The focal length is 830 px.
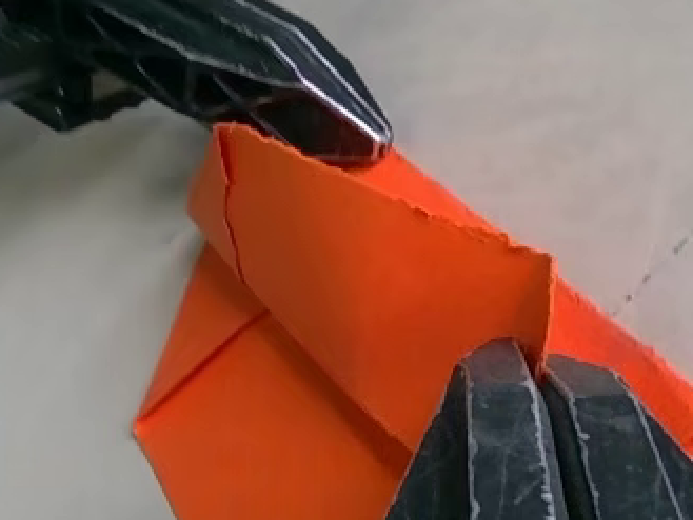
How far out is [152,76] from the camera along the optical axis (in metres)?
0.17

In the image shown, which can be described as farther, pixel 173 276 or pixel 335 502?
pixel 173 276

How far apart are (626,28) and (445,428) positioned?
121 mm

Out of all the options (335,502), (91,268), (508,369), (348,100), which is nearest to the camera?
(508,369)

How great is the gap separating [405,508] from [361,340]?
0.182 feet

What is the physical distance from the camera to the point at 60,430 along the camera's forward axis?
182 millimetres

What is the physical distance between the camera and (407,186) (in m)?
0.16

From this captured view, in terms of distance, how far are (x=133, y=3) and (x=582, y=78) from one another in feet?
0.29

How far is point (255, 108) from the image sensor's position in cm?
16.7

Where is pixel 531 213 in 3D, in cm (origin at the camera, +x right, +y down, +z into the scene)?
(3.5, -0.9, 15.0)

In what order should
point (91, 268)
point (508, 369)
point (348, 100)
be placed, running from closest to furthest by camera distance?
point (508, 369)
point (348, 100)
point (91, 268)

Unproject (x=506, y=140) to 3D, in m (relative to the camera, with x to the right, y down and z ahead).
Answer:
(0.033, -0.024, 0.164)

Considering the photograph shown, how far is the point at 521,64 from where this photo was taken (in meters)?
0.17

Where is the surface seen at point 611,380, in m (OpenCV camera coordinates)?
(0.027, 0.012, 0.079)

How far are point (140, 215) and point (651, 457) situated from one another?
0.16m

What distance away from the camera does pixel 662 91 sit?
151 mm

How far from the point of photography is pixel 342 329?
127 mm

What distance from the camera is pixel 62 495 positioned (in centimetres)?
17.1

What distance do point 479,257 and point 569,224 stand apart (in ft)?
0.14

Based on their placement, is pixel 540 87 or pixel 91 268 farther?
pixel 91 268

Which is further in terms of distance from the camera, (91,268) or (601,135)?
(91,268)

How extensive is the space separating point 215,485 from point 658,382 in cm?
7.7

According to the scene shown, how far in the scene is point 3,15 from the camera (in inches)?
7.21
